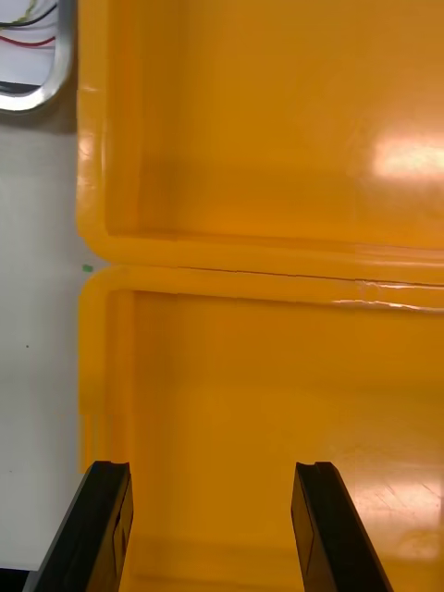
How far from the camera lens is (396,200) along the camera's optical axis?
263 mm

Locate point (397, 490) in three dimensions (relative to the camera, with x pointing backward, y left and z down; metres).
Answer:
(-0.302, -0.153, 0.163)

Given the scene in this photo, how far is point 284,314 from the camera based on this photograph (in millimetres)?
279

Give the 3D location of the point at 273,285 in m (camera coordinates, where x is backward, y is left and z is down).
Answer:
(-0.212, -0.034, -0.006)

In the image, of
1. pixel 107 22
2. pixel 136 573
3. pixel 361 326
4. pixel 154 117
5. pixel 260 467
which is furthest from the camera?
pixel 136 573

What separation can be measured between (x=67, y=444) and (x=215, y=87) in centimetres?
30.2

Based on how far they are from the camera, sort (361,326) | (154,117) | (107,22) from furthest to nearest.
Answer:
1. (361,326)
2. (154,117)
3. (107,22)

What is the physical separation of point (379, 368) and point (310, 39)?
0.244 meters

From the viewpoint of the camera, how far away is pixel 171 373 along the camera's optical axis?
0.291 metres

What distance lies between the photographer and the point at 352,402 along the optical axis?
0.952 feet

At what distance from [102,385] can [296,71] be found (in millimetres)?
247

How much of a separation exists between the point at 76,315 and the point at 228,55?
22.0 cm

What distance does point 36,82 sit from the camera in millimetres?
258

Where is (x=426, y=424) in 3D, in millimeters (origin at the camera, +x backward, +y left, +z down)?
(-291, -171, 104)

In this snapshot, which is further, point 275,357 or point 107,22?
point 275,357

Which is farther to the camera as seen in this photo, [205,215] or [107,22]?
[205,215]

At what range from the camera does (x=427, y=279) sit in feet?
0.684

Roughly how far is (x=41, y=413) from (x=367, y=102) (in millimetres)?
345

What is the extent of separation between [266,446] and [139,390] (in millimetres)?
114

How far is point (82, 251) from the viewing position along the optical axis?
277 mm

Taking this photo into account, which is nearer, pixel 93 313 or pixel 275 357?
pixel 93 313

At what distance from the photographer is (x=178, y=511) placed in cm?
31.2

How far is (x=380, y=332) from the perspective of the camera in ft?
0.917
